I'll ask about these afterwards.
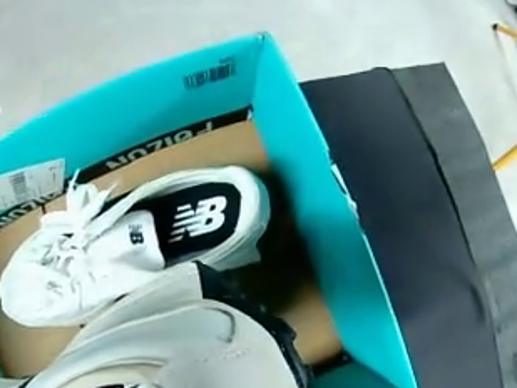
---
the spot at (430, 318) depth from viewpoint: 35.3cm.
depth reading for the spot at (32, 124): 21.5cm.
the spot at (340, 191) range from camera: 21.3cm.
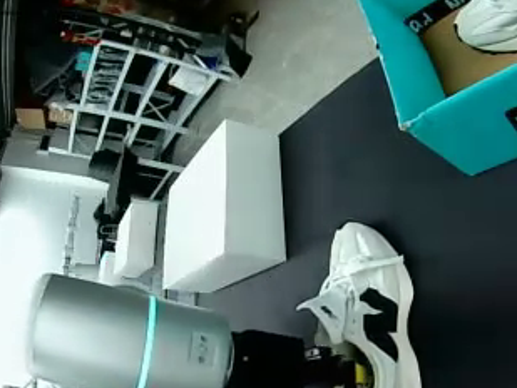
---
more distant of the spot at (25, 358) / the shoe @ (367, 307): The shoe @ (367, 307).
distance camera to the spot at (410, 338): 40.8cm.
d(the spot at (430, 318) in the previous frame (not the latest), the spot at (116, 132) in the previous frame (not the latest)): 38.3cm.
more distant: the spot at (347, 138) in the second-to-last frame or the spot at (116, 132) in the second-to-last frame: The spot at (347, 138) in the second-to-last frame.
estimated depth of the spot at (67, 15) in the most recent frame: 264.2cm.
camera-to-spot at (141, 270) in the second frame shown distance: 170.3cm.
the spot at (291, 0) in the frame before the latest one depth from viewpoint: 138.2cm.
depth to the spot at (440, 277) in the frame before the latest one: 36.5cm.
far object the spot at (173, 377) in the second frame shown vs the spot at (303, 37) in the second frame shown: The spot at (303, 37) in the second frame shown.
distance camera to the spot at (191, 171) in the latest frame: 88.4cm.
